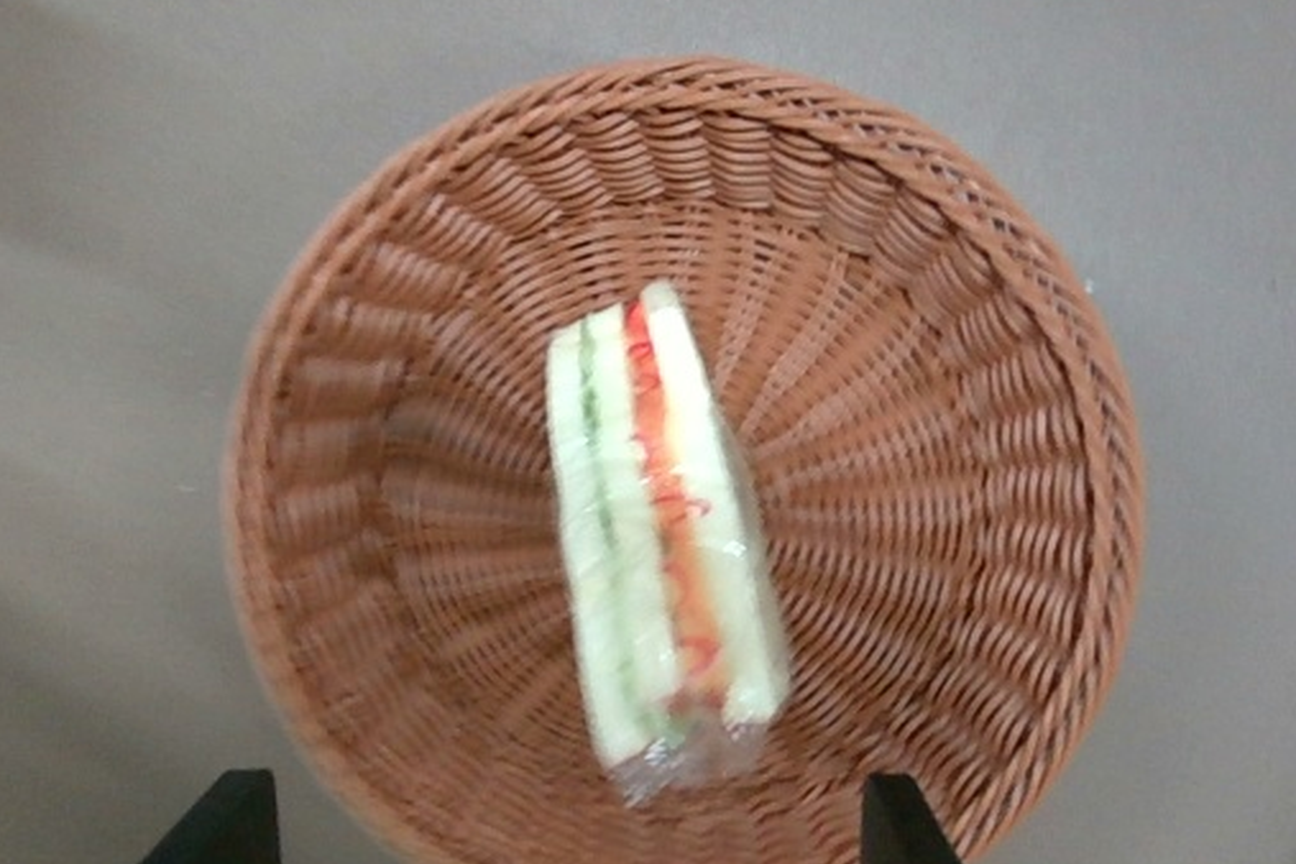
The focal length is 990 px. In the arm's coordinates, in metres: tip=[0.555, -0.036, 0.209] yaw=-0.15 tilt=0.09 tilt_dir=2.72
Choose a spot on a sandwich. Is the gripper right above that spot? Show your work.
Sandwich: at (660, 548)
Where the gripper would land: (636, 615)
Offset right in the picture ~ 0.006 m
Offset up in the picture ~ 0.015 m
Picture right, in the arm's axes = (cos(yaw), sin(yaw)) = (cos(-0.15), sin(-0.15)) = (0.989, -0.149)
Picture up, in the arm's axes = (-sin(yaw), cos(yaw)) = (0.149, 0.989)
Move = offset right * picture right + offset up * picture up = 0.006 * (0.989, -0.149) + 0.015 * (0.149, 0.989) = (0.008, 0.014) m
Goal = tip + move = (0.555, -0.036) + (0.008, 0.014) = (0.563, -0.022) m
Length of the move = sqrt(0.008**2 + 0.014**2) = 0.016 m
Lined up (within 0.02 m)? 0.016 < 0.02, so yes
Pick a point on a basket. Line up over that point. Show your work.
Basket: at (338, 356)
Where the gripper would land: (636, 615)
Offset right in the picture ~ -0.107 m
Offset up in the picture ~ 0.067 m
Picture right, in the arm's axes = (cos(yaw), sin(yaw)) = (cos(-0.15), sin(-0.15)) = (0.989, -0.149)
Picture up, in the arm's axes = (-sin(yaw), cos(yaw)) = (0.149, 0.989)
Move = offset right * picture right + offset up * picture up = -0.107 * (0.989, -0.149) + 0.067 * (0.149, 0.989) = (-0.096, 0.082) m
Goal = tip + move = (0.555, -0.036) + (-0.096, 0.082) = (0.459, 0.046) m
Length of the move = sqrt((-0.096)**2 + 0.082**2) = 0.126 m
Lined up already (within 0.02 m)? 0.126 >= 0.02, so no
